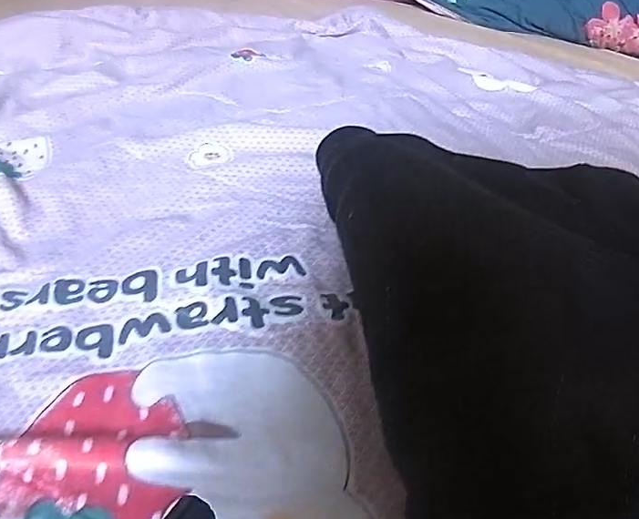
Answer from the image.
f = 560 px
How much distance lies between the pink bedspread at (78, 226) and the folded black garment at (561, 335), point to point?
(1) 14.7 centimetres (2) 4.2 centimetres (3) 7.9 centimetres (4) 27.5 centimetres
4
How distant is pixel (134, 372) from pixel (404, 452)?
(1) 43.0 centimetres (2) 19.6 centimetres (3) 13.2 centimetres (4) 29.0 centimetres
3
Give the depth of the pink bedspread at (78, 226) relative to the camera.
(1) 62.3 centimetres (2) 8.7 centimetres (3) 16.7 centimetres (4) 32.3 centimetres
4
